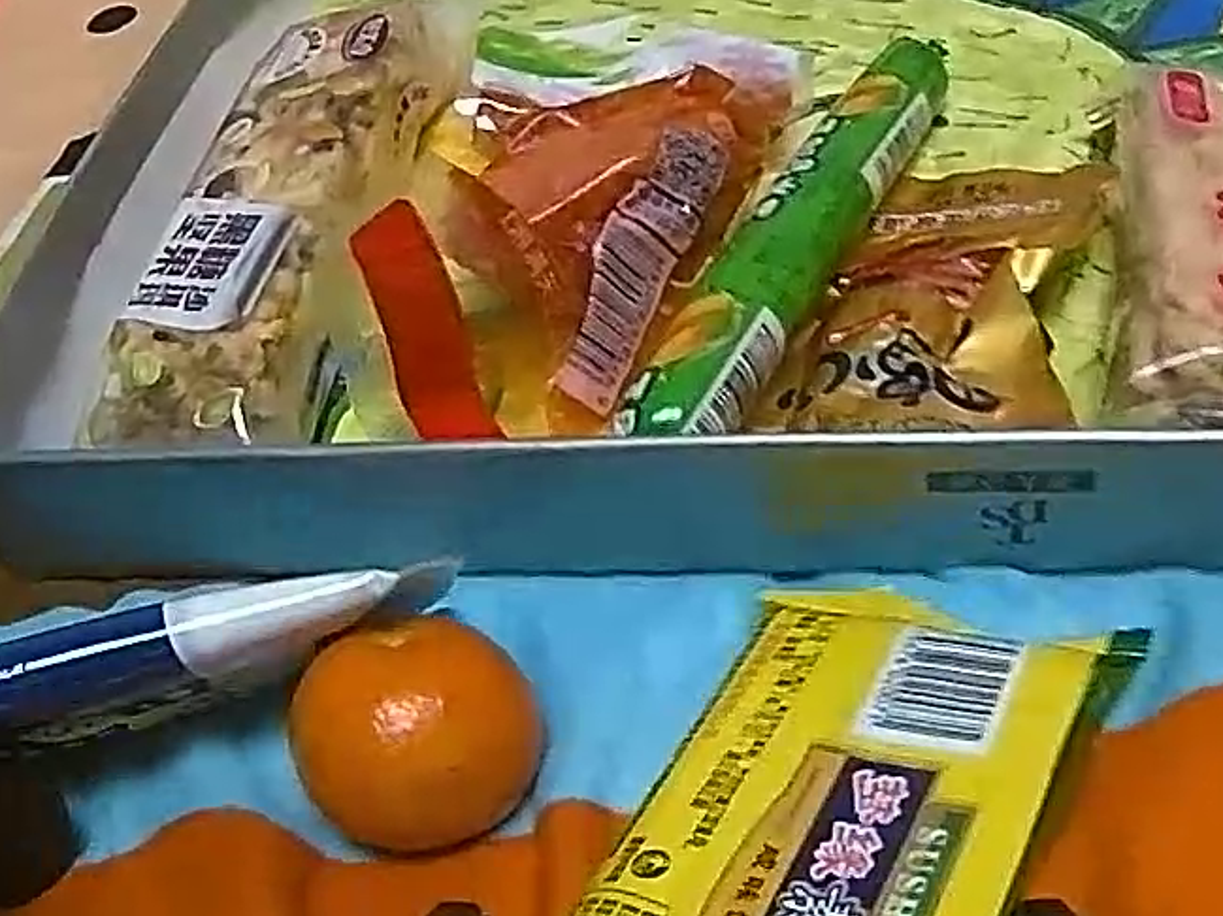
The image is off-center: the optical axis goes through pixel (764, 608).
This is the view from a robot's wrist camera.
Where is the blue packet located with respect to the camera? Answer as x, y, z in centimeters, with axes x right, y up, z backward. -8.5, -0.9, -17.3
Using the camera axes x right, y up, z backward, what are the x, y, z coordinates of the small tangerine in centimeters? -4.3, -1.7, -17.6
